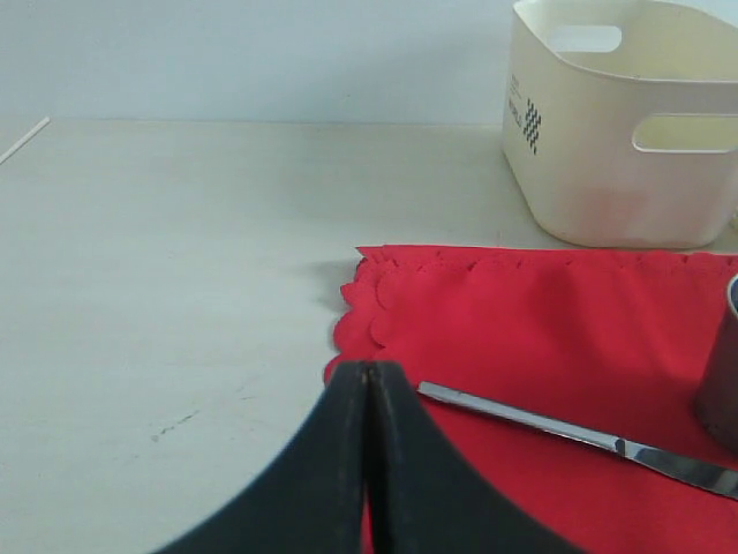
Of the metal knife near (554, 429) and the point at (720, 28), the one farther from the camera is the point at (720, 28).
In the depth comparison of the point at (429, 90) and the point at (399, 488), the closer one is the point at (399, 488).
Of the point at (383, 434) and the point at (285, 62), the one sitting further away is the point at (285, 62).
